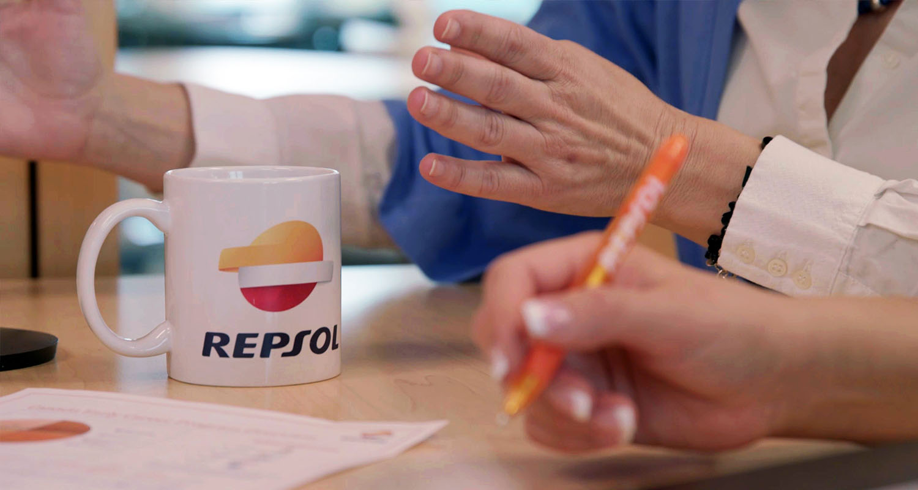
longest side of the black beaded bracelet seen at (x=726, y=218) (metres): 0.078
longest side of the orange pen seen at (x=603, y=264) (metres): 0.112
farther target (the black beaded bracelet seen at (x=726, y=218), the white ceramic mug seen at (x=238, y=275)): black beaded bracelet
